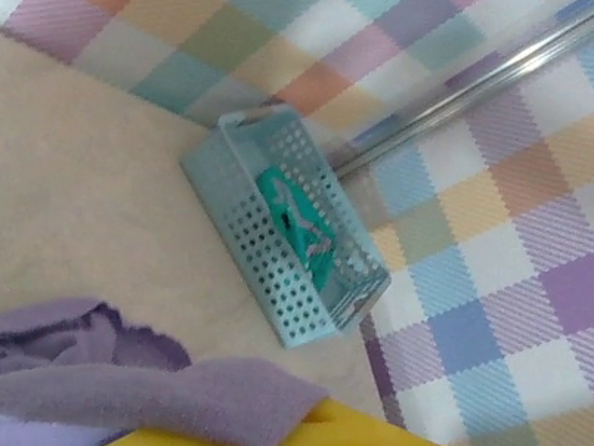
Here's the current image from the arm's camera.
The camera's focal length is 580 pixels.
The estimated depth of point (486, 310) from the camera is 0.851 m.
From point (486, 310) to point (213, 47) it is 0.527 m.
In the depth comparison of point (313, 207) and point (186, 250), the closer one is point (186, 250).
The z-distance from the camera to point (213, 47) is 0.688 m.
